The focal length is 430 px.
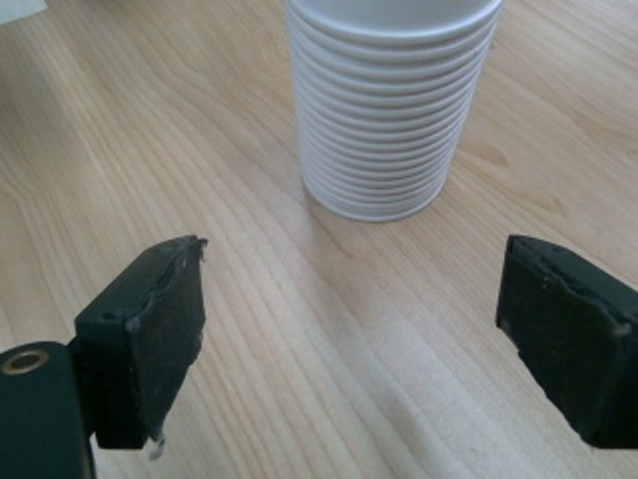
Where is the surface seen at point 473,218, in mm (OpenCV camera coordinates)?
(72, -10, 202)

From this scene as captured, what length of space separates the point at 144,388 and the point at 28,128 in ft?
0.778

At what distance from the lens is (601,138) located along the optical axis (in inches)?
8.82

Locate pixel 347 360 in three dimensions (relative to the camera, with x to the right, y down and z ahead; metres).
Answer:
(0.011, 0.047, 0.170)

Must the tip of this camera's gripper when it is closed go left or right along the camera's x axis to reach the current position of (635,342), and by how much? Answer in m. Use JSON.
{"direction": "right", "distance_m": 0.040}

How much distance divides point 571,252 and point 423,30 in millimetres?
72

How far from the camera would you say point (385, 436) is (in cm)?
15.5

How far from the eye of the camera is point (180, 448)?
0.156 metres

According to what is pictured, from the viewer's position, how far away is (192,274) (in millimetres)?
94

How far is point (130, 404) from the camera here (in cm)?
6.8

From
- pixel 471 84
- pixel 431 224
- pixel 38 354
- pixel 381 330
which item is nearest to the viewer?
pixel 38 354

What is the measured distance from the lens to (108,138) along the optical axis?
0.236 m

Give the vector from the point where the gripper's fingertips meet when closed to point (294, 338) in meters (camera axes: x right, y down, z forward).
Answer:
(-0.018, 0.032, 0.063)

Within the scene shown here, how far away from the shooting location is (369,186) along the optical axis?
180mm

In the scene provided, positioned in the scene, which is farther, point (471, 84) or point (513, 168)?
point (513, 168)

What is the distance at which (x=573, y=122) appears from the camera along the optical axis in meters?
0.230

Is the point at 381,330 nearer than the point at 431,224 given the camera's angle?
Yes

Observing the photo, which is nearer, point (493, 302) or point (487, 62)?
point (493, 302)

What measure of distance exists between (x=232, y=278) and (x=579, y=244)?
0.155 meters

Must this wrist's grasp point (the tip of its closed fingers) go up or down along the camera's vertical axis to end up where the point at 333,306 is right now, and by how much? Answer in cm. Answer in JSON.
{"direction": "down", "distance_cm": 2.0}

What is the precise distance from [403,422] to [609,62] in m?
0.240

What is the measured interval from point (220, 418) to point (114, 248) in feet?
0.309

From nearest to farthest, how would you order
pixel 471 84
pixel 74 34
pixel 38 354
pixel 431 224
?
pixel 38 354 → pixel 471 84 → pixel 431 224 → pixel 74 34

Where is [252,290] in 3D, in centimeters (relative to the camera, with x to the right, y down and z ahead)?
(-2.9, 2.2, 18.7)

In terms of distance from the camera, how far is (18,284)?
192 millimetres

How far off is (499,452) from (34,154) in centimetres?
26.2

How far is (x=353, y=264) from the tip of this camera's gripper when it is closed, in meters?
0.080
